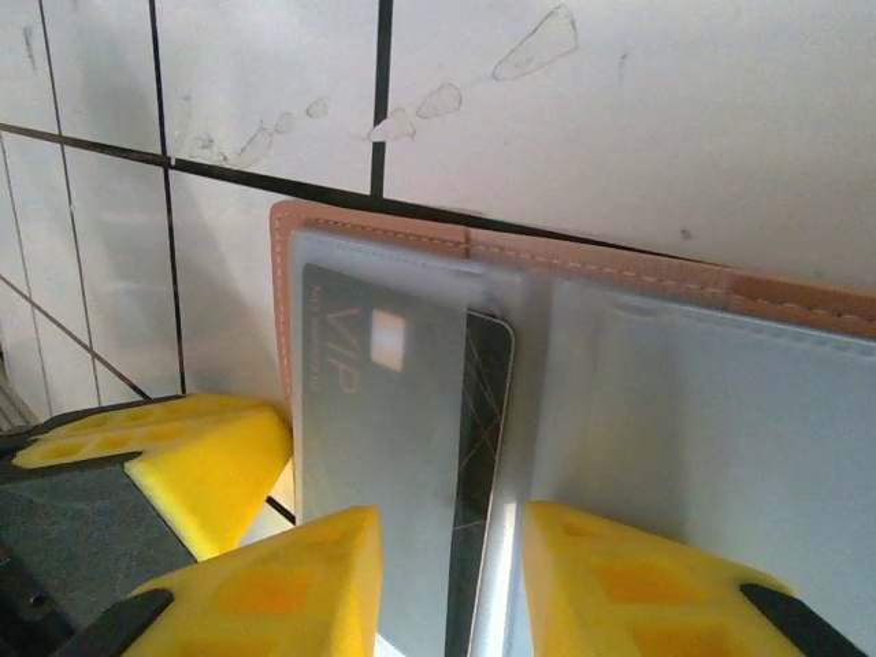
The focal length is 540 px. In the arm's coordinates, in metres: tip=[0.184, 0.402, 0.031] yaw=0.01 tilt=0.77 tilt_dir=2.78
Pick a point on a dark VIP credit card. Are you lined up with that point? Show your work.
Dark VIP credit card: at (397, 411)
Spot straight below the gripper: (484, 511)
Error right in the image ≈ -0.020 m
Error up in the image ≈ 0.015 m
Image right, in the arm's axes = (cos(yaw), sin(yaw)) = (cos(0.01), sin(0.01)) = (1.000, 0.010)
Image up, in the arm's axes = (-sin(yaw), cos(yaw)) = (-0.010, 1.000)
Move = error right × image right + error up × image up = -0.020 × (1.000, 0.010) + 0.015 × (-0.010, 1.000) = (-0.020, 0.015) m
Goal = tip + move = (0.184, 0.402) + (-0.020, 0.015) = (0.164, 0.417) m
Length of the move = √((-0.020)² + 0.015²) = 0.025 m
Lined up (within 0.02 m)? 0.025 ≥ 0.02, so no
